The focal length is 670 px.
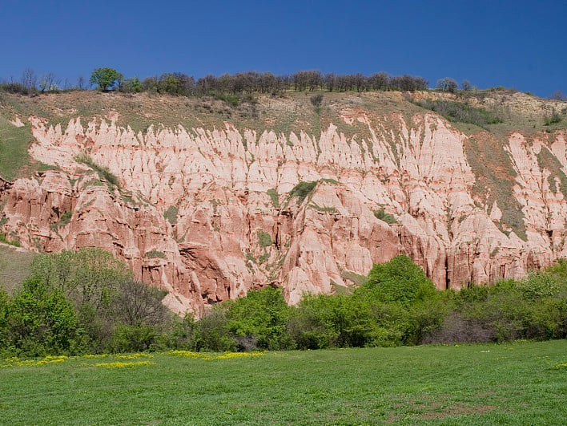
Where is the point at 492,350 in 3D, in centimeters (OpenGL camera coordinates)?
(1247, -824, -3981)

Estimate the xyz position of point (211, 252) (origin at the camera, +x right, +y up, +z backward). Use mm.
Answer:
(-8548, -4685, -79955)

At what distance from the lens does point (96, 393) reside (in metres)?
23.4

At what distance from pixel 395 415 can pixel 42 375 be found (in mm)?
18113

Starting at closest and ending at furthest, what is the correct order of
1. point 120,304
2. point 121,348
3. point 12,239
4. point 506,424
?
point 506,424, point 121,348, point 120,304, point 12,239

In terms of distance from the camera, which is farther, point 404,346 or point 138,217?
point 138,217

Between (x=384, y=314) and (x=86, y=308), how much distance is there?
79.3ft

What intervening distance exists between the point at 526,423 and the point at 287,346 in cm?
3564

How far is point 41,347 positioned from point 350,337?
22851 mm

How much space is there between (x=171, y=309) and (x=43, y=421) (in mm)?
51056

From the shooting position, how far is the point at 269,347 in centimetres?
4899

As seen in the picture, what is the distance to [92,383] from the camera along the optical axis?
26385 mm

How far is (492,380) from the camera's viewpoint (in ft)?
73.0

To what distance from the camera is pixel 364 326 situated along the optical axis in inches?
2002

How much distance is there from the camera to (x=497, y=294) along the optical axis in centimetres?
6160

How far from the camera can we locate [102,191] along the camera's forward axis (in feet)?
254

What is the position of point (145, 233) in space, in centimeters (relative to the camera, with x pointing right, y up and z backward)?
(-1604, -242, -7795)

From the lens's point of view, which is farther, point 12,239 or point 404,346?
point 12,239

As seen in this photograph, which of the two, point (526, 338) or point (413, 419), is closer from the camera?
point (413, 419)

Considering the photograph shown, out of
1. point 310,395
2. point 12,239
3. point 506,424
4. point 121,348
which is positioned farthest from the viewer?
point 12,239

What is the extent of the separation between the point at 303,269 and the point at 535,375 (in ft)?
184

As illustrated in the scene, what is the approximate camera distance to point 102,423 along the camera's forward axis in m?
18.0

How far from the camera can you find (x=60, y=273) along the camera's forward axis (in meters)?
52.2
